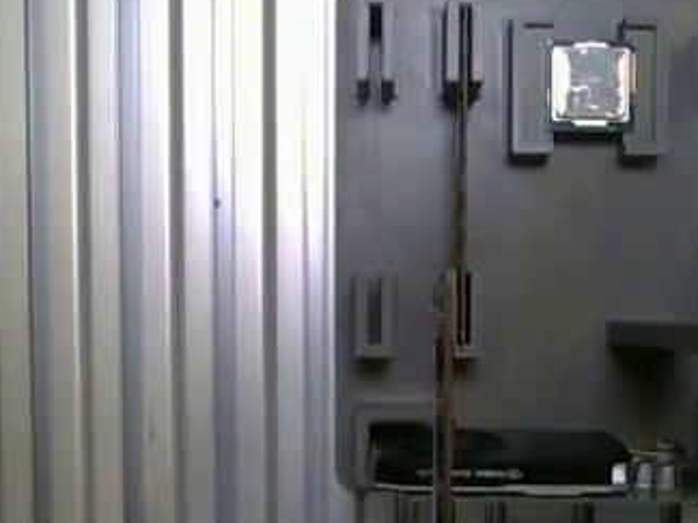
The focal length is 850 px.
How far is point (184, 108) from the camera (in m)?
0.360
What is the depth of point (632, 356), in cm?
36.4
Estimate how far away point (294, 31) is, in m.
0.360
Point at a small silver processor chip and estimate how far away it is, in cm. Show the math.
Position in the image: (589, 72)
Endpoints: (592, 41), (592, 132)
Size in the image = 132 - 41 = 91 px
Real size ≈ 3.6 cm
Depth = focal length * real size / size in the image = 850 * 3.6 / 91 = 33.6 cm
